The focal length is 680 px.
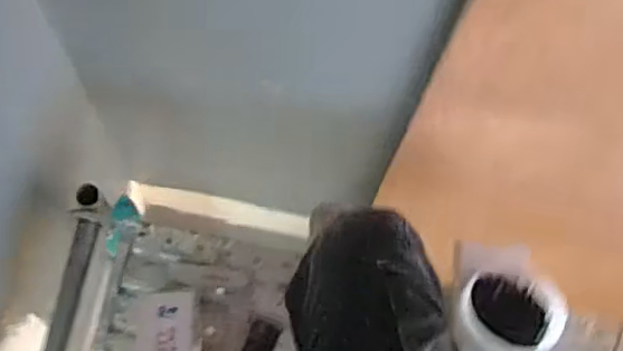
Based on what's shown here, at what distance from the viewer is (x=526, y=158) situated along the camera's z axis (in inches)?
45.95

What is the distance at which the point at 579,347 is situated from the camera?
3.806 feet

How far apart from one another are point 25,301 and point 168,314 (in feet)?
1.320

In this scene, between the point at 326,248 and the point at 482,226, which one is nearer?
the point at 326,248

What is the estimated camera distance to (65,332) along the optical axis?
1.172 m

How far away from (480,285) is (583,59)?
0.392 metres

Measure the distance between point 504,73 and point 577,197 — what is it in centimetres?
36.9

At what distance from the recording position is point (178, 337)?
107.4cm

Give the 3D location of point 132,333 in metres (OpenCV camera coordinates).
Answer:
(-0.318, 0.281, 1.166)

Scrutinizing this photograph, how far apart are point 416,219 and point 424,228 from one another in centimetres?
2.4

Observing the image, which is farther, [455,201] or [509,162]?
[455,201]

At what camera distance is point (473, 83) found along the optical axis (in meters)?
1.015

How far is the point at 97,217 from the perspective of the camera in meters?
1.213

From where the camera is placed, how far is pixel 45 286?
133.4 cm

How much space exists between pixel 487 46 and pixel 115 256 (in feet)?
2.358

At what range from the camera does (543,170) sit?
1192 mm

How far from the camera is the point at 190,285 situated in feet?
3.792

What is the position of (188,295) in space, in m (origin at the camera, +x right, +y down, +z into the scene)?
(-0.206, 0.202, 1.109)

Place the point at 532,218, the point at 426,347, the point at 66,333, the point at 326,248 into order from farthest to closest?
the point at 532,218 → the point at 66,333 → the point at 326,248 → the point at 426,347

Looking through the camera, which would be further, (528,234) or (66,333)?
(528,234)

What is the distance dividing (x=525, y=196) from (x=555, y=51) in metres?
0.421

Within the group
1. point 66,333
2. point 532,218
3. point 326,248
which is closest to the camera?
point 326,248

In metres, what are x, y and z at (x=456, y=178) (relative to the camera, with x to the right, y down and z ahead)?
(0.264, 0.010, 1.271)
